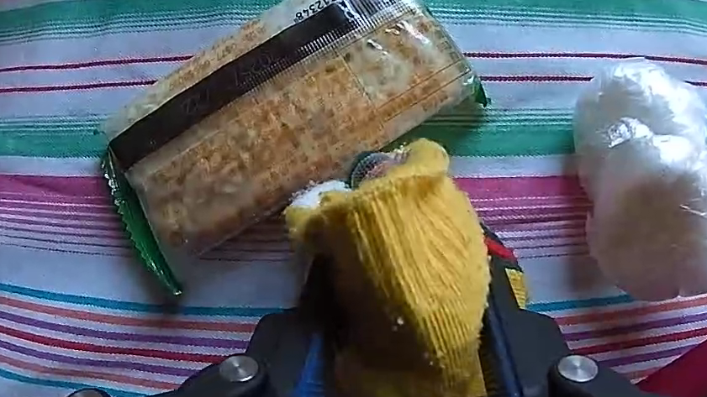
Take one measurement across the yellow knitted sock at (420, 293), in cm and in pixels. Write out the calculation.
True size ≈ 2.9 cm
Endpoints: (345, 318), (487, 272)
Size in pixels = √((487 − 345)² + (318 − 272)²) = 149 px
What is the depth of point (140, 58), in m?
0.156
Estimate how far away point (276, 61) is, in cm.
14.0
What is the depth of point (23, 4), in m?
0.157
